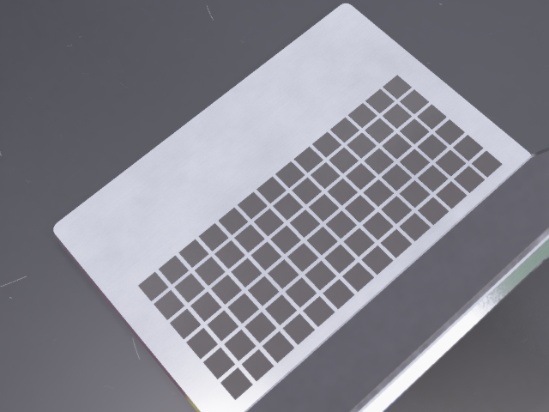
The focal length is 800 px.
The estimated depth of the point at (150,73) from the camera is 67.6cm.
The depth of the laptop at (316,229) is 59.1cm.
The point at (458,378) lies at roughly 54.9cm from the camera.
